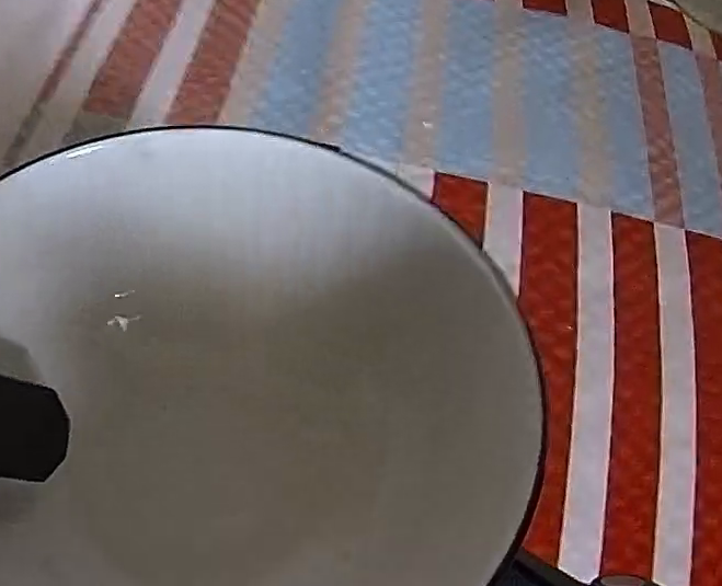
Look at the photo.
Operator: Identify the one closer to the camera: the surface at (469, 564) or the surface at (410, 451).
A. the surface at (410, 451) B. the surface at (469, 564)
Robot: B. the surface at (469, 564)
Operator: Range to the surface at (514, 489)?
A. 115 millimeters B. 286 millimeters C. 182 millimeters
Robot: A. 115 millimeters
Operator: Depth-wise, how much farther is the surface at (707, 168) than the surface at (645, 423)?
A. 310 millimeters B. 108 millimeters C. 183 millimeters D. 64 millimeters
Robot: D. 64 millimeters
